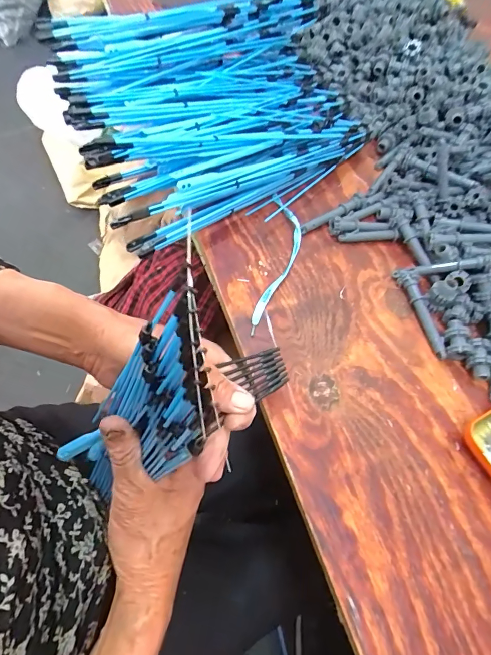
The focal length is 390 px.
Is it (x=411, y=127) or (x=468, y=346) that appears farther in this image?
(x=411, y=127)

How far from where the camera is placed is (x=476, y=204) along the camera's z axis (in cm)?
45.3

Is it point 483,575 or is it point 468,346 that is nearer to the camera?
point 483,575

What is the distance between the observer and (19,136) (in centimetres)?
161.6

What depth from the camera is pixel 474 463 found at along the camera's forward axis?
1.112ft

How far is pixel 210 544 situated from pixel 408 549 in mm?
300

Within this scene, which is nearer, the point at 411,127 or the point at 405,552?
the point at 405,552

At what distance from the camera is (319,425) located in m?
0.336

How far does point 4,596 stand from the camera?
0.246m

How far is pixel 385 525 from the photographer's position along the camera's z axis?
0.303 metres

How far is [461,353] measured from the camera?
0.379 metres

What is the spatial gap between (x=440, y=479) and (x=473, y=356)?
125mm

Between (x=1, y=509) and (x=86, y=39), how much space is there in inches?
20.84

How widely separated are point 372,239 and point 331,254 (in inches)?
2.32

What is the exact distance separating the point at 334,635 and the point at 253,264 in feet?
2.872

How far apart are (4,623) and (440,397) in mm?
379

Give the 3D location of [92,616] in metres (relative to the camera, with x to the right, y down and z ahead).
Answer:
(-0.142, 0.268, 0.359)

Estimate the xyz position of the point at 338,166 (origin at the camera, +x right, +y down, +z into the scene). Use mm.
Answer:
(124, -213, 512)

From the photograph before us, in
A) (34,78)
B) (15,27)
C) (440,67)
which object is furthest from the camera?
(15,27)

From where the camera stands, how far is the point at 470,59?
22.62 inches

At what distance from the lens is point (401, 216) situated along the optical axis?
0.447 m

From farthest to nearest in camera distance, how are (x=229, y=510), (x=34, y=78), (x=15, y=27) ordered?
(x=15, y=27)
(x=34, y=78)
(x=229, y=510)

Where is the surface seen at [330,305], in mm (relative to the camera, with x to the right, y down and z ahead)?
(89, -23, 405)
